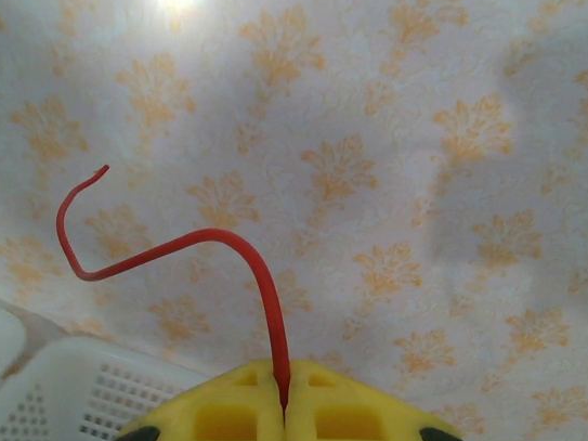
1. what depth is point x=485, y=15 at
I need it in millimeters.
Depth: 266 millimeters.
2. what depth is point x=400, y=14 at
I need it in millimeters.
269 millimeters.
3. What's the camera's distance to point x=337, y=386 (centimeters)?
Maybe 7.8 centimeters.
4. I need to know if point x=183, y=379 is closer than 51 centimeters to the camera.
yes
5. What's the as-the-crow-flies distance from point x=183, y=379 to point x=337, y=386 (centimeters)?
Around 35.6 centimeters, point to point.
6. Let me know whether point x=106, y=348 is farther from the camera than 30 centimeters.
yes
